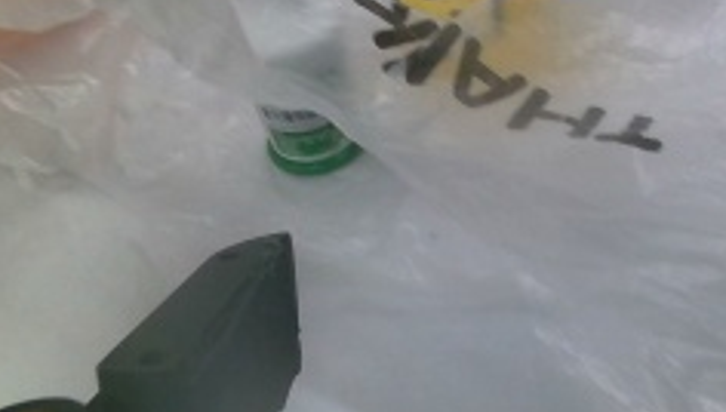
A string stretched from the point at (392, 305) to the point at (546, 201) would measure 2.4 inches.
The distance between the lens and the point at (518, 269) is 8.1 inches.
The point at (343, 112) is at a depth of 9.1 inches.
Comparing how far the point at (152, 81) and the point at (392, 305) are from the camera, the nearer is the point at (392, 305).
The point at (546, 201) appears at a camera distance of 8.5 inches.
